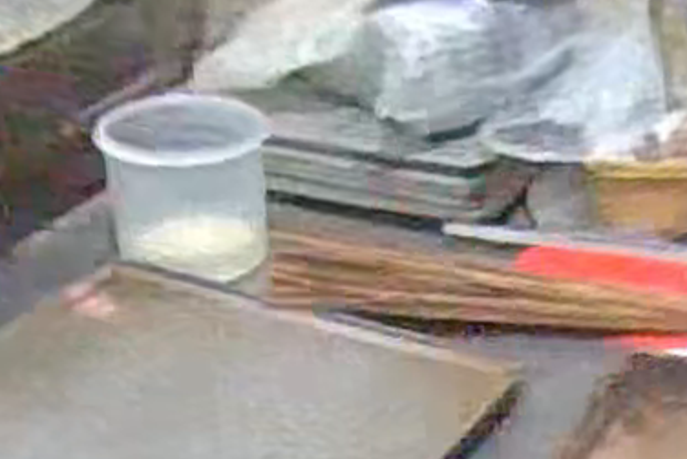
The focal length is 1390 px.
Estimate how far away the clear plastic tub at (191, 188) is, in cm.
103.7
